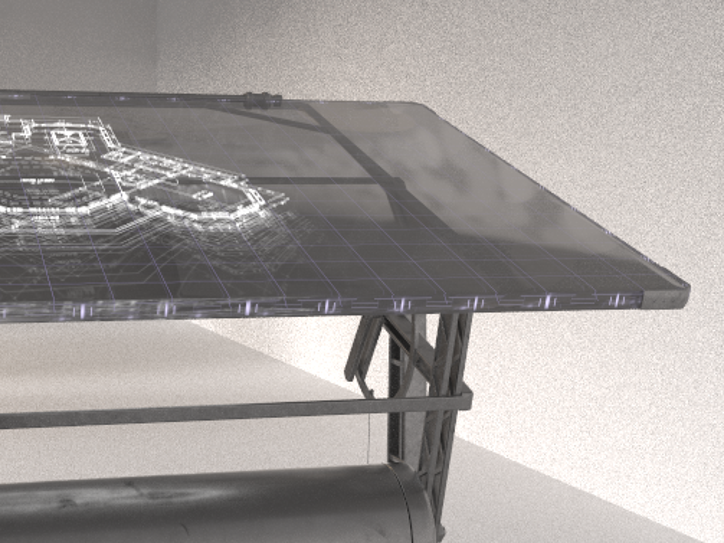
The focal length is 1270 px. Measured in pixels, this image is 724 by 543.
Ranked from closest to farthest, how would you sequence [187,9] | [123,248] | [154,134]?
[123,248] < [154,134] < [187,9]

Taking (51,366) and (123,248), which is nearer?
(123,248)

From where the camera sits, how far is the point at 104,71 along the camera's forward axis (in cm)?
847

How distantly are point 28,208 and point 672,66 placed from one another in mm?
1772

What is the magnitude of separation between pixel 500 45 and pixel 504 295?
2.32 metres

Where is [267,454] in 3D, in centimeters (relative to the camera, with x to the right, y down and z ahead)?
(-28, 53, 369)

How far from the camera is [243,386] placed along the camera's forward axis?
5.01m

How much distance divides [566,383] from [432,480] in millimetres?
1679

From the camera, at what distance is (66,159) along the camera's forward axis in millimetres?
1806

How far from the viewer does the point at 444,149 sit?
82.1 inches

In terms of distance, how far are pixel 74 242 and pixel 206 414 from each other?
0.28 metres

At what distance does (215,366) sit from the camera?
5603 mm

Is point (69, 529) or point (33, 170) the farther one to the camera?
point (33, 170)

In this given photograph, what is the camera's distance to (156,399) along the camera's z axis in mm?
4653

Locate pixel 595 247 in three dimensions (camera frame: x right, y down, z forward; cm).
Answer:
(30, -3, 170)

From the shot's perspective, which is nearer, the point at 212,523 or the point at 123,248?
the point at 123,248

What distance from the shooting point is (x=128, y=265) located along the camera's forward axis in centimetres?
145

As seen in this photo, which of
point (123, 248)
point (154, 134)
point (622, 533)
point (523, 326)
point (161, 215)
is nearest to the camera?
point (123, 248)

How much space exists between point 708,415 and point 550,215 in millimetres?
1178

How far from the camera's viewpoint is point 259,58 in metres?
6.11

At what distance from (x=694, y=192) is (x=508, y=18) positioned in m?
1.02

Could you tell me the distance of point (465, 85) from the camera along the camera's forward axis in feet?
12.9

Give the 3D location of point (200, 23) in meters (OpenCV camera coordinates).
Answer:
(-0.93, -1.43, 7.28)
